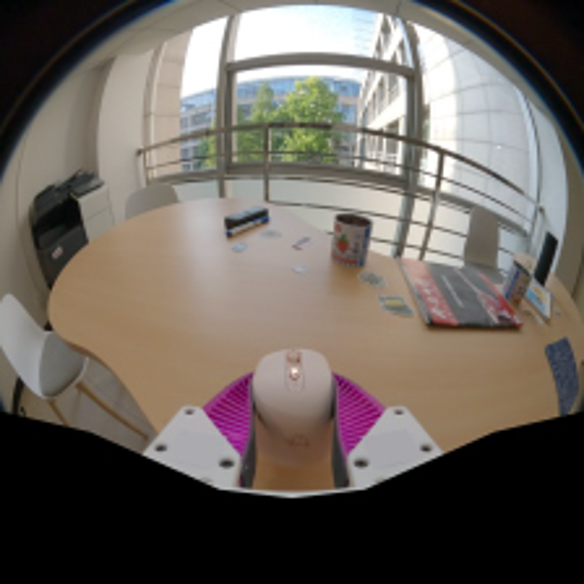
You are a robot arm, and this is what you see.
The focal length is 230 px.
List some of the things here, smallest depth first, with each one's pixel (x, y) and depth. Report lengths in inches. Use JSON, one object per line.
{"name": "small sticker", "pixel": [394, 303], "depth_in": 13.4}
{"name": "strawberry print mug", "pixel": [350, 230], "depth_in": 15.2}
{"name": "small sticker", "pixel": [368, 277], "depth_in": 15.7}
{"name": "small sticker", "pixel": [301, 243], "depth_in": 19.8}
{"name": "white chair", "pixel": [157, 194], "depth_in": 43.8}

